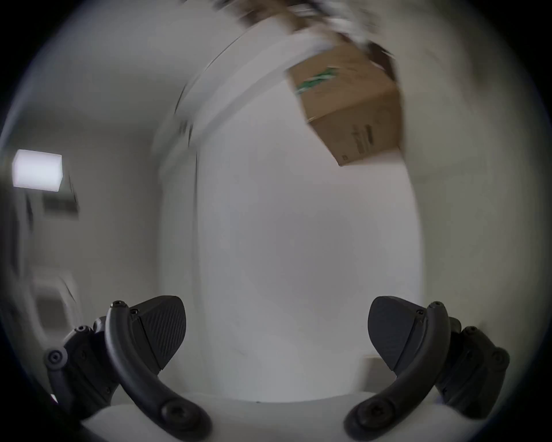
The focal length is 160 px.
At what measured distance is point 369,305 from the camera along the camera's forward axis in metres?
0.98

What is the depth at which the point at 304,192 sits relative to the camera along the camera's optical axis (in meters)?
1.37

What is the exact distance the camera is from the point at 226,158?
6.698 ft

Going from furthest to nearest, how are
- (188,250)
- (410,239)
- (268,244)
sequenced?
(188,250)
(268,244)
(410,239)

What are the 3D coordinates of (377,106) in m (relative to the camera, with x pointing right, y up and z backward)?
(0.488, 0.554, -0.558)

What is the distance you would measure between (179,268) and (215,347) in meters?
1.65

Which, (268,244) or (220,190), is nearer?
(268,244)

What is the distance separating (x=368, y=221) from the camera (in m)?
1.05

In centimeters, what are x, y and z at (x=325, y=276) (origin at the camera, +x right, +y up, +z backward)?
(39.1, -42.8, -120.6)

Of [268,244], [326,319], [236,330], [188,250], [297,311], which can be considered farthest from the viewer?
[188,250]

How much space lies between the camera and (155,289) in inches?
122.07

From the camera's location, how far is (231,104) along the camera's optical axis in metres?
2.07

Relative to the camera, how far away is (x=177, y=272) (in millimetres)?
2864

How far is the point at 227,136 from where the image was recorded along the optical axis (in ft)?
6.88

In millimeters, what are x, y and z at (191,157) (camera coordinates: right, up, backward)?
(-1653, 1241, -2749)

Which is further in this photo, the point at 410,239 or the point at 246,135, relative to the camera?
the point at 246,135

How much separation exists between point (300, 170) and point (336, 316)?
1273mm

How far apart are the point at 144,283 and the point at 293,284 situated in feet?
12.37

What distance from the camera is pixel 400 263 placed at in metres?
0.89

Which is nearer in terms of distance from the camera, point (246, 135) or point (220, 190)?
point (246, 135)

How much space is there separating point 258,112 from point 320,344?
2.59 meters

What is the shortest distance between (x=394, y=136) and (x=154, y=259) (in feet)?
15.76

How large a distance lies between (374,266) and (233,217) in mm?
1522
